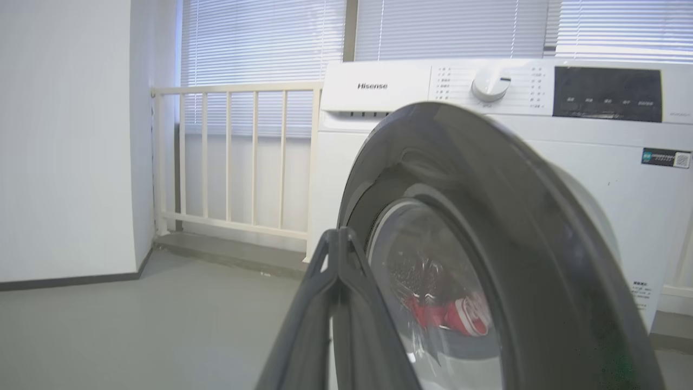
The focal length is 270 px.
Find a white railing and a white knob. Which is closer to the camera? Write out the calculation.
White railing: pixel (292, 233), depth ≈ 134.6 cm
White knob: pixel (491, 80), depth ≈ 40.5 cm
Comparison: 40.5 < 134.6
Closer: white knob
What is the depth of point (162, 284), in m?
1.20
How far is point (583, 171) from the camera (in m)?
0.38
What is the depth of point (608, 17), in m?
1.01
